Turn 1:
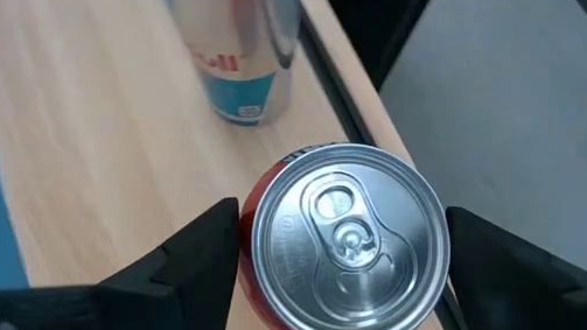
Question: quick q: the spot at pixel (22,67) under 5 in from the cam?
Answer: No.

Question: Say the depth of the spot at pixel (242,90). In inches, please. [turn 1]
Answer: Approx. 7.2 in.

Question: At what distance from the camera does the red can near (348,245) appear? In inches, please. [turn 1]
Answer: Approx. 3.7 in.

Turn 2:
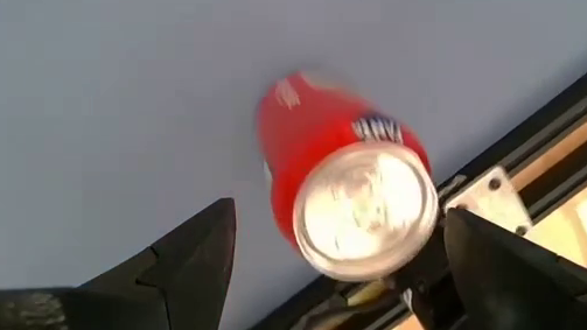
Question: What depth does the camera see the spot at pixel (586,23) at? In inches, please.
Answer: Approx. 9.6 in.

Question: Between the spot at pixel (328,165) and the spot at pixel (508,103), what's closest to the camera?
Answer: The spot at pixel (328,165).

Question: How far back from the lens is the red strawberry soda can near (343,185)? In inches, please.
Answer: Approx. 4.7 in.

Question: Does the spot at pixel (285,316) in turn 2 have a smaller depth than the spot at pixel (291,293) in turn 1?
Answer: No.

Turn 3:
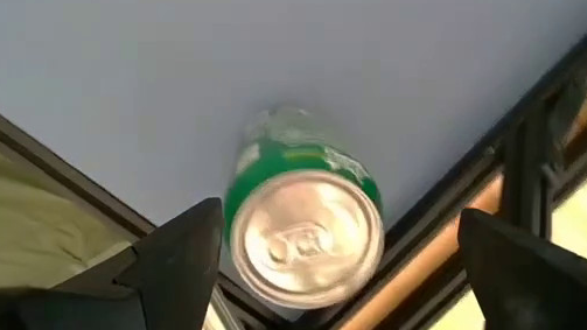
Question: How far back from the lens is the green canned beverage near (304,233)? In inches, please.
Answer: Approx. 5.2 in.

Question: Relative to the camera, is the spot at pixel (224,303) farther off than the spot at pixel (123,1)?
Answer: Yes.

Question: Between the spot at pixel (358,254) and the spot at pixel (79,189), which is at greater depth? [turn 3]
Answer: The spot at pixel (79,189).

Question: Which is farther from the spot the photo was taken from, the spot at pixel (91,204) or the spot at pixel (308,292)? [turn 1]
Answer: The spot at pixel (91,204).

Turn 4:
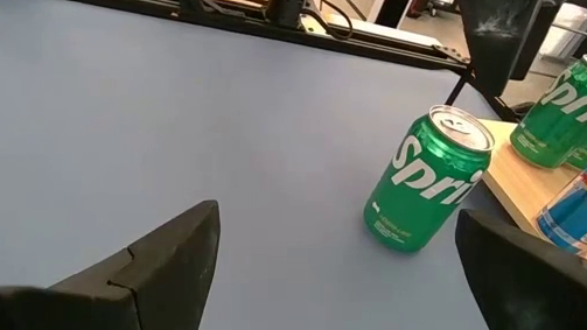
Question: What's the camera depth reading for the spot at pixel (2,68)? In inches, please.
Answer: Approx. 14.4 in.

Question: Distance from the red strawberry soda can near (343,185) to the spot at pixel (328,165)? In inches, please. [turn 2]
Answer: Approx. 0.3 in.

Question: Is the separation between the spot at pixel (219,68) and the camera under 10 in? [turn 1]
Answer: Yes.

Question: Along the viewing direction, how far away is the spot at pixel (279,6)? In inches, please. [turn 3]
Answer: Approx. 8.0 in.

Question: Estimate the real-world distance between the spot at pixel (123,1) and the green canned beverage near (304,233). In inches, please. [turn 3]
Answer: Approx. 6.1 in.

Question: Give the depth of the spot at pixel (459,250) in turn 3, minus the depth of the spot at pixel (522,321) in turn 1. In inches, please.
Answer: 6.1 in.

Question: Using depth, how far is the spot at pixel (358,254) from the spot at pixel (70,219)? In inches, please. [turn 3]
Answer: Approx. 6.6 in.

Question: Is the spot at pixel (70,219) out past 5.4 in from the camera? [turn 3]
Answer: Yes.

